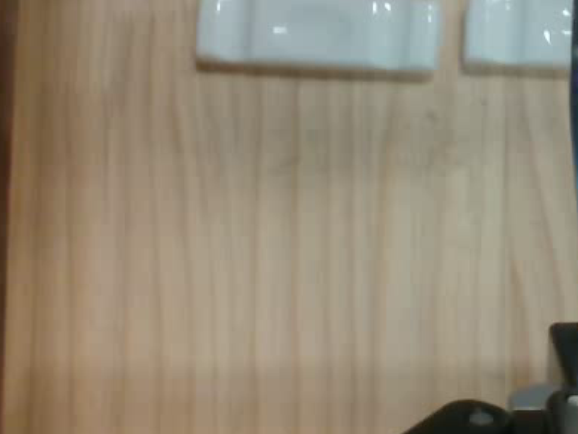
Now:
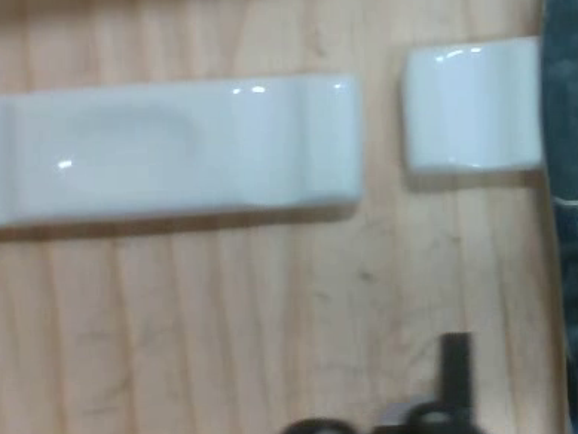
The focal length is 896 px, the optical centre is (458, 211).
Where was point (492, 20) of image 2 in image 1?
out of view
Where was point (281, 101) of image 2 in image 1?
[398, 13]
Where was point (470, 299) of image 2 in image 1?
[488, 136]
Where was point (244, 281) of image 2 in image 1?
[364, 111]
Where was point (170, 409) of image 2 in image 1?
[316, 176]
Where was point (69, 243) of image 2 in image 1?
[272, 79]
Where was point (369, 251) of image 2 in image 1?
[435, 103]
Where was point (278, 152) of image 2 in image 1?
[393, 41]
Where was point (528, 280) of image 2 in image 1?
[521, 129]
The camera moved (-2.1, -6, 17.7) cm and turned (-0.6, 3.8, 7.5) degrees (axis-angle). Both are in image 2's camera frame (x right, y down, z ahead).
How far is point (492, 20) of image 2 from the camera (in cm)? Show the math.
In image 1: out of view, so can't triangulate
Estimated depth ~ 23.0 cm
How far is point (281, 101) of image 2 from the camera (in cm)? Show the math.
In image 1: (398, 13)
Lens distortion: small
Corrected for the turn = (398, 13) rotated by (0.6, -3.8, -7.5) degrees = (312, 15)
Parallax in y = 15 - 101 = -86 px
Pixels from centre = 15 - 211 = -196 px
Depth = (focal length * move down - pixels from centre * move ahead) / parallax = (896 * (-6) - (-196) * 17.7) / (-86) = (-5376 - (-3469.2)) / (-86) = -1906.8 / (-86) = 22.2 cm
